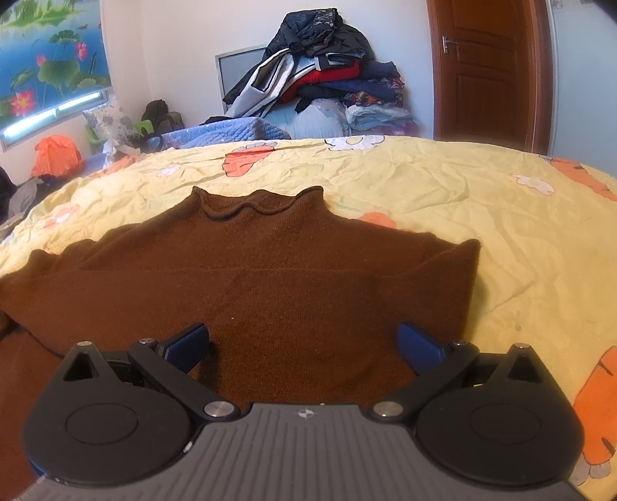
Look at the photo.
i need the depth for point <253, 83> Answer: 148.3cm
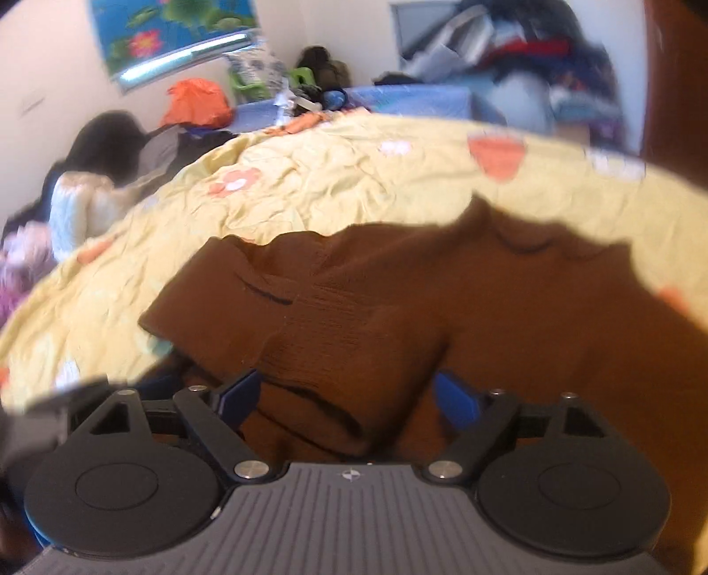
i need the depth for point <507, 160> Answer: 37.9cm
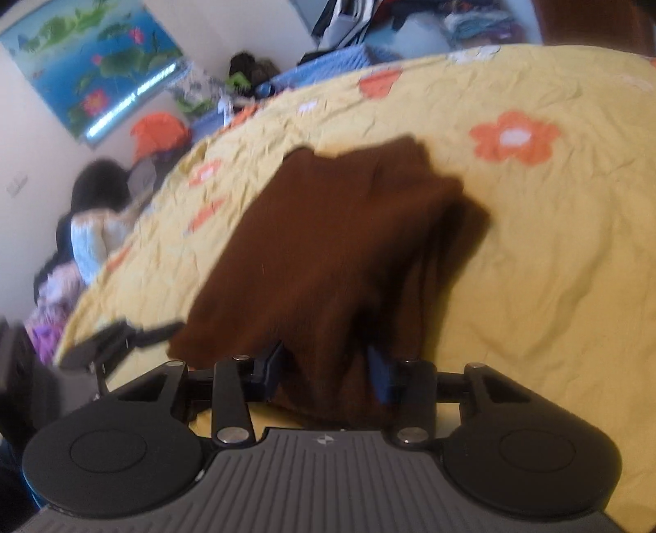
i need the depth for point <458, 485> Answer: 4.2cm
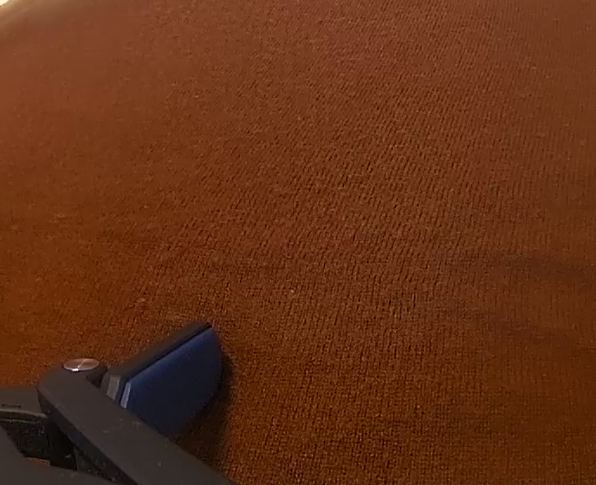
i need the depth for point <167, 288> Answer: 16.0cm
